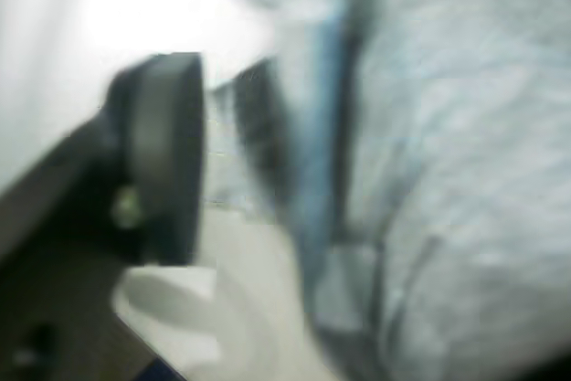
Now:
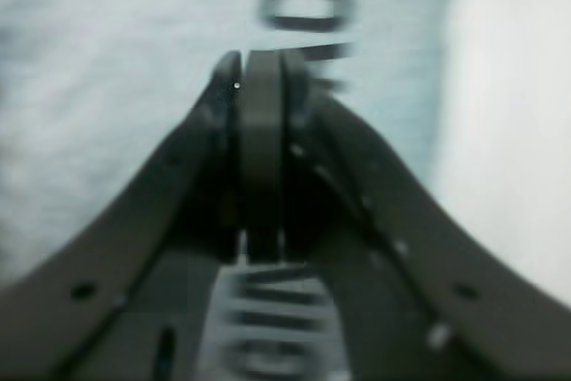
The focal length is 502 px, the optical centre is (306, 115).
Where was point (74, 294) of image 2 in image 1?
on the gripper
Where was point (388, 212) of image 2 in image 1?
on the gripper
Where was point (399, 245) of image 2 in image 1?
on the gripper
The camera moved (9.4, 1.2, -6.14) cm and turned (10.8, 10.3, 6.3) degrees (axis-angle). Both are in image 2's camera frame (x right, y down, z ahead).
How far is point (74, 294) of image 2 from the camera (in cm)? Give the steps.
Same point in image 1: it moves with the camera, so can't triangulate
Depth ≈ 5.7 cm
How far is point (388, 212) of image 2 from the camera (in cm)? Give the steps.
Same point in image 1: it moves with the camera, so can't triangulate
Depth ≈ 7.1 cm
